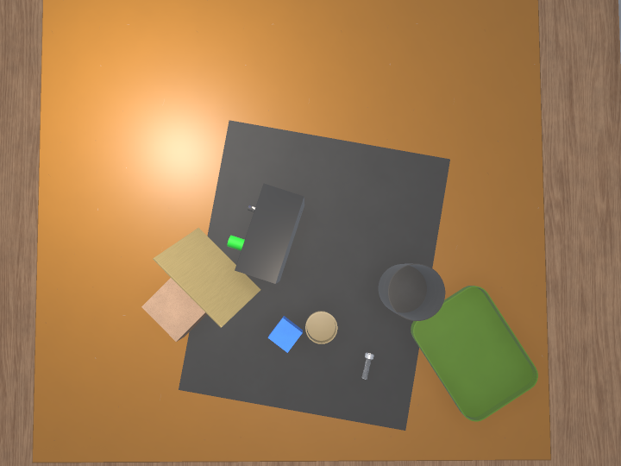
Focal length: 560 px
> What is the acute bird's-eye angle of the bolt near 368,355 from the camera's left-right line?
77°
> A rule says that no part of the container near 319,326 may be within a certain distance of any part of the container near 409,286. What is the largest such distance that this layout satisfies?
9 cm
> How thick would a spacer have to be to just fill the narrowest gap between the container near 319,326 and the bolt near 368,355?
6 cm
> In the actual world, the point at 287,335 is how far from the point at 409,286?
23 cm
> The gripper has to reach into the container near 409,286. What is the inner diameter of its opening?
9 cm
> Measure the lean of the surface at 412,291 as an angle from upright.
90°
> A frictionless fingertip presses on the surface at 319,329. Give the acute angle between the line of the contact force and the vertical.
0°
